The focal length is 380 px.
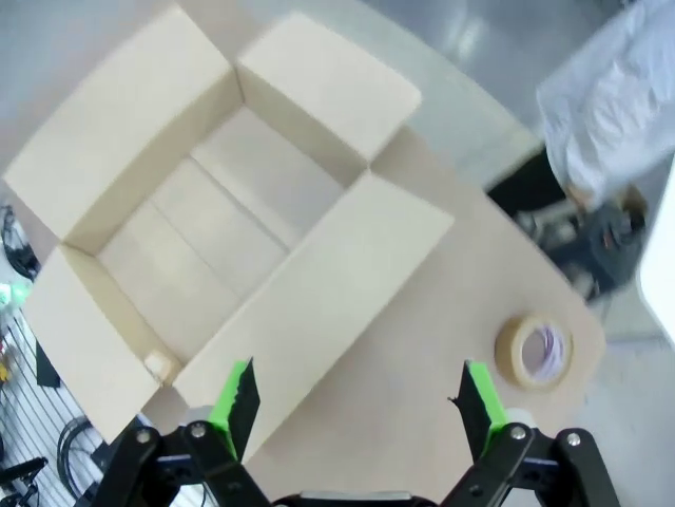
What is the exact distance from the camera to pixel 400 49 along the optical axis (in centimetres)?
157.1

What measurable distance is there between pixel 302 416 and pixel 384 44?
5.490 ft

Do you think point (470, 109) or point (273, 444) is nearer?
point (273, 444)

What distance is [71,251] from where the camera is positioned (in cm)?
44.6

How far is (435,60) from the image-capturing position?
1.555 metres

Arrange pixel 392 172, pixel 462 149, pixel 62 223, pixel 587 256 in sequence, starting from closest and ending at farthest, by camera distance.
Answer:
pixel 62 223, pixel 392 172, pixel 587 256, pixel 462 149

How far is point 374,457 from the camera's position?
1.485 feet

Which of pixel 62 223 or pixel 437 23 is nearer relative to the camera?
pixel 62 223

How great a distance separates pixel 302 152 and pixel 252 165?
77 mm

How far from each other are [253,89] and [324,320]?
0.342 m

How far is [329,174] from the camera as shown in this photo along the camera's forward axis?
1.797ft

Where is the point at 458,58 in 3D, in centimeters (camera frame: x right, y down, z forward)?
(60.7, -96.1, 154.7)

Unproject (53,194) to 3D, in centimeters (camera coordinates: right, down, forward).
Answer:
(-34.7, -8.8, 39.1)

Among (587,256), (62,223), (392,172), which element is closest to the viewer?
(62,223)

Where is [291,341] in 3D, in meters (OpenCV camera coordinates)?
(-0.036, 0.075, 0.370)

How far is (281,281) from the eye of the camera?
40.8 centimetres

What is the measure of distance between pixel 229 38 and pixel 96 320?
547mm

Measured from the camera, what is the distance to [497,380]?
0.472 meters

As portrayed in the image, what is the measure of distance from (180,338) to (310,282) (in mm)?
229

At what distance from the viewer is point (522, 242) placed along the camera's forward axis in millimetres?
513

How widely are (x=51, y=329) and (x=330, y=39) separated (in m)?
0.532

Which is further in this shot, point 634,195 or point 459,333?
point 634,195

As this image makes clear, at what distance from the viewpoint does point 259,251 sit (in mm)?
525
